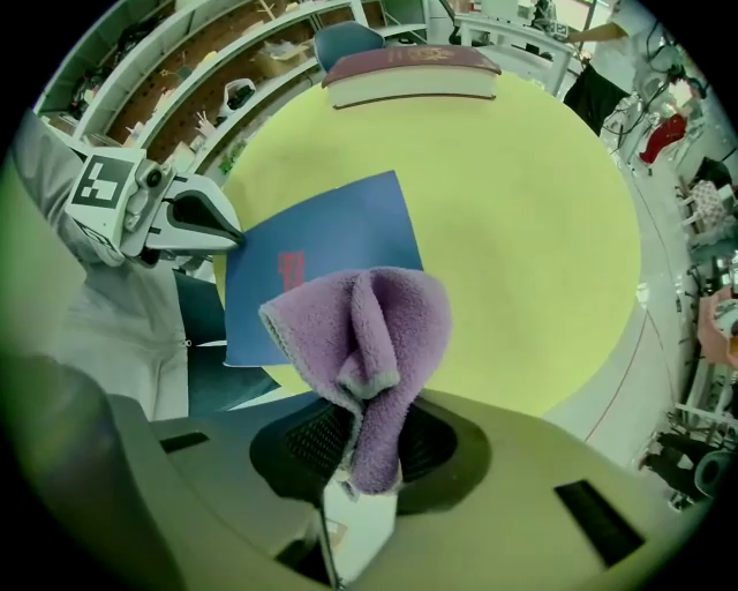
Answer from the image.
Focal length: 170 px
What's the depth of point (x=230, y=272) in this frame?
Answer:
I'd say 16.8 centimetres.
Point (x=378, y=308) or point (x=250, y=319): which one is farther away from the camera?
Answer:
My answer is point (x=250, y=319).
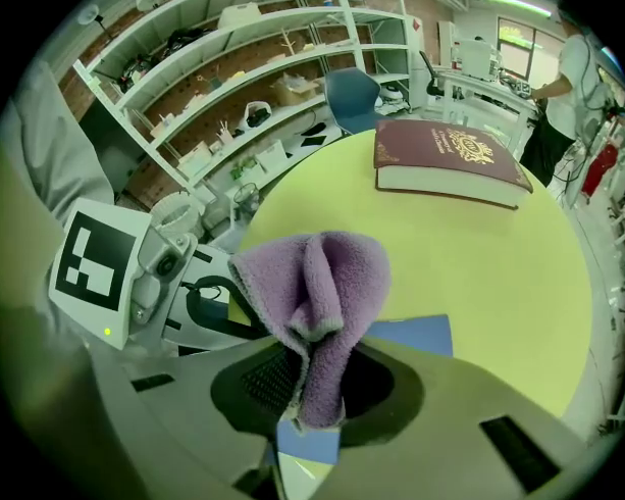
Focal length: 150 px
What's the depth of the cloth @ (x=321, y=289) in this frame?
Answer:
I'd say 8.6 centimetres.
Point (x=381, y=271) or the blue cover @ (x=412, y=335): which one is farther away from the camera?
Answer:
My answer is the blue cover @ (x=412, y=335).
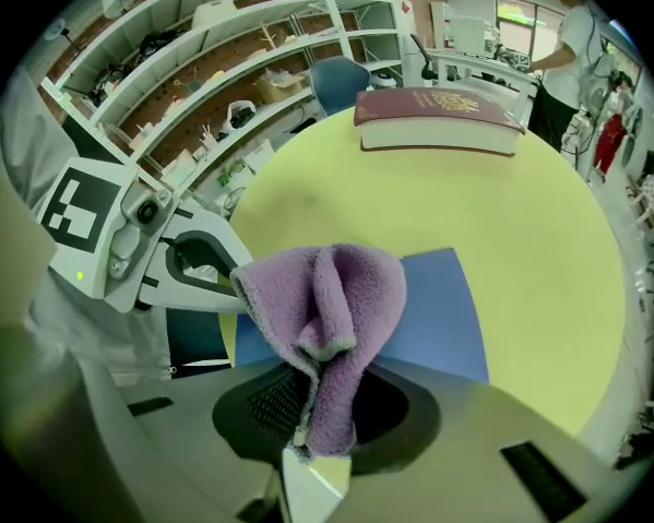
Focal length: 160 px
What's the depth of the blue book @ (x=440, y=306) in this frame?
Answer:
I'd say 10.8 centimetres.
Point (x=369, y=238) or point (x=212, y=133): which one is farther away from the camera?
Answer:
My answer is point (x=212, y=133).
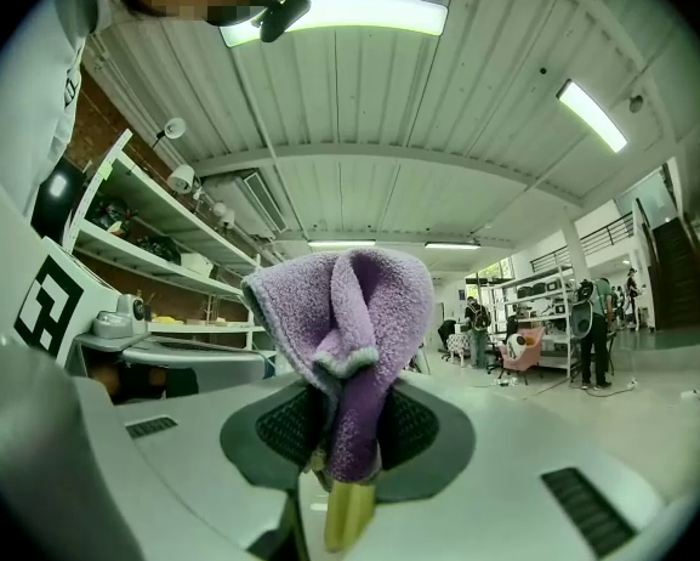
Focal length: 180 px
What's the depth of point (x=267, y=123) in this frame?
Answer:
I'd say 142.3 centimetres.
Point (x=476, y=319) or the cloth @ (x=347, y=332): which one is farther away from the camera?
Answer:
My answer is point (x=476, y=319).
